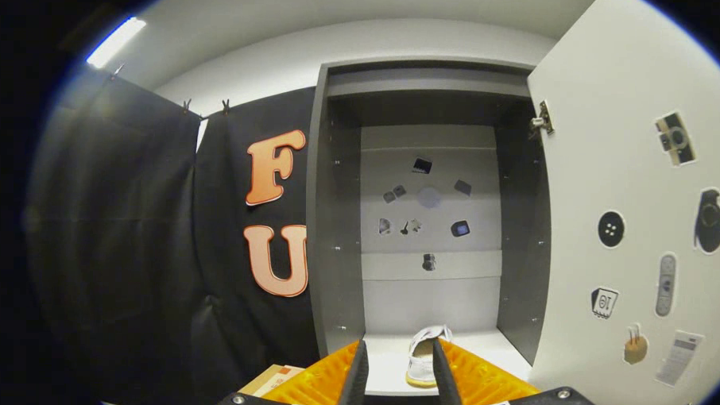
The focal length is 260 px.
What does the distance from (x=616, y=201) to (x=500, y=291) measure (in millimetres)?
474

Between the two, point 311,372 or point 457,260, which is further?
point 457,260

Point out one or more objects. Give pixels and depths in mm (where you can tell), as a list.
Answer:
- shoe cabinet [339,217]: 468 mm
- white shoe [425,356]: 359 mm
- cabinet door [641,201]

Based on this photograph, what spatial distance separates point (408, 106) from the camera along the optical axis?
0.47m

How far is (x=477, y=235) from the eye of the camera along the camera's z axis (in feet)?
1.93

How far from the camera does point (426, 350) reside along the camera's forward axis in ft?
1.25

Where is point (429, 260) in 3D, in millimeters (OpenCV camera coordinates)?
(167, 162, 600)

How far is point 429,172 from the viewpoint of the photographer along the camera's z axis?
0.64 meters

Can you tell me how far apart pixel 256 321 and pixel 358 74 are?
3.110ft

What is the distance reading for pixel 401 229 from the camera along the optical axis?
0.63 meters

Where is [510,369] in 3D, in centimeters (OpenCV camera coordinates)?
(26.3, 34.2, 31.6)

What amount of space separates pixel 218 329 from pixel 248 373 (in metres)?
0.25

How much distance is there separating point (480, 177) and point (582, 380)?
564 millimetres

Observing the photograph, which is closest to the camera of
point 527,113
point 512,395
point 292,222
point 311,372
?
point 512,395

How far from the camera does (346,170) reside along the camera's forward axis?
52.4cm

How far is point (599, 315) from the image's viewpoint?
15.6 centimetres

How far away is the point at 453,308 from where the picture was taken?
1.853 feet

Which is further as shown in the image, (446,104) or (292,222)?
(292,222)
